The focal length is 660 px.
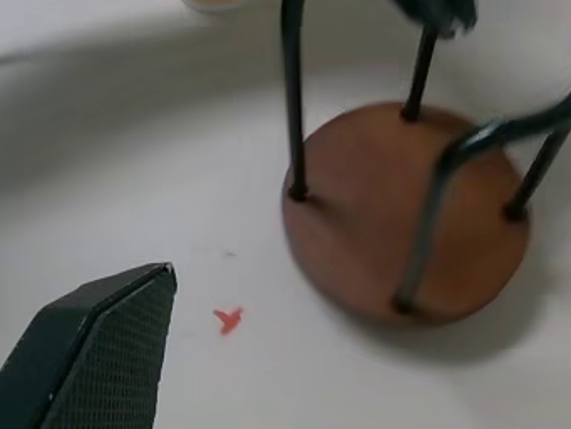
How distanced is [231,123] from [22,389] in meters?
0.274

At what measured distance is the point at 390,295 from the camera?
10.22 inches

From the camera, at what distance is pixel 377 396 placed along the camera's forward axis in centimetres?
26.3

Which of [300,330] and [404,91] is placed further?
[404,91]

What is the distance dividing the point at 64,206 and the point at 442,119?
18.1 cm

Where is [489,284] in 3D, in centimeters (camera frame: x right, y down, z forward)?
(8.3, 2.8, 26.1)

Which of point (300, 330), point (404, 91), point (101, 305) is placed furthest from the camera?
point (404, 91)

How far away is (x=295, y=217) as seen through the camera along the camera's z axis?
0.280 metres

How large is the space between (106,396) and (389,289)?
0.195m

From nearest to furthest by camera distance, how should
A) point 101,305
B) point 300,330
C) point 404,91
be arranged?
point 101,305, point 300,330, point 404,91

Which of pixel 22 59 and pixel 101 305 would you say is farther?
pixel 22 59

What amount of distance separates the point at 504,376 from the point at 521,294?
0.038 metres

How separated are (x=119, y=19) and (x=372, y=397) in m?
0.248

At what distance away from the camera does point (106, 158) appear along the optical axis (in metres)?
0.329

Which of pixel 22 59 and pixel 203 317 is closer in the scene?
pixel 203 317

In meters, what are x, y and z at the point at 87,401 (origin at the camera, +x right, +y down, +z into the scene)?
(-0.021, 0.020, 0.072)

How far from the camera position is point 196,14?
0.374 m

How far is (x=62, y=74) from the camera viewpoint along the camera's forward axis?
0.356 metres

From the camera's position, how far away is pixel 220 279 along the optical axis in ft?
0.959

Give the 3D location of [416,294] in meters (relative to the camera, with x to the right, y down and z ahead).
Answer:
(0.051, 0.031, 0.253)

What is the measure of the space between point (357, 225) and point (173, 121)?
117 millimetres

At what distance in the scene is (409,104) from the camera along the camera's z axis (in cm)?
30.4

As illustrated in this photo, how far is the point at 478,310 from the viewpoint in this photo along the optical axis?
0.845ft
